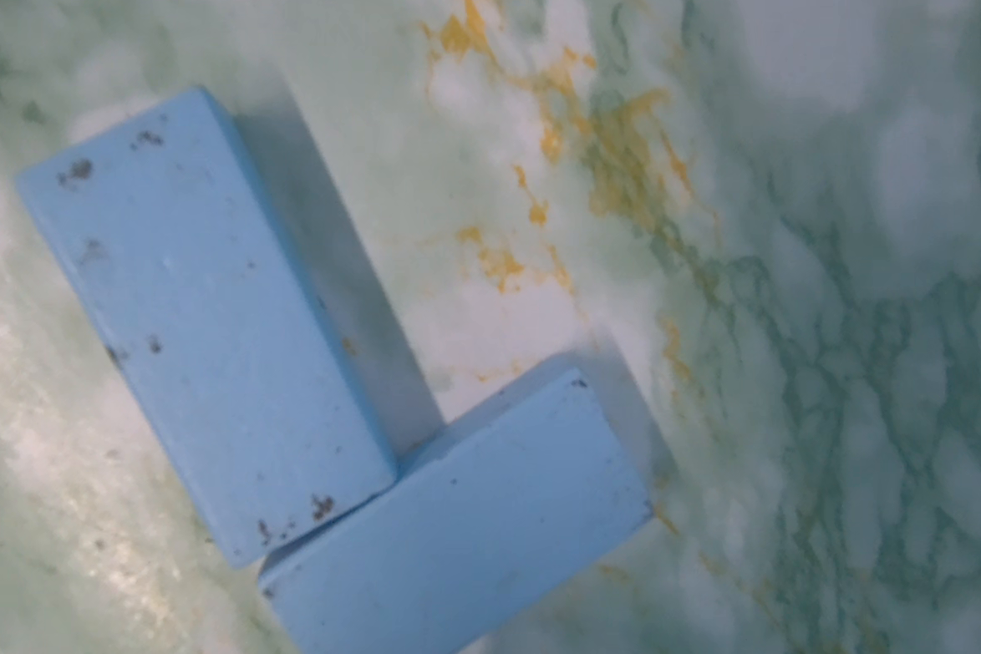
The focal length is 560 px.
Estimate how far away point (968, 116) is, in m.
0.11
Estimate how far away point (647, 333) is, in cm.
10.6
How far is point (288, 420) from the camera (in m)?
0.09
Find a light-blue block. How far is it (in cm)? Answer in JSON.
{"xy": [148, 207], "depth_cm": 7.8}
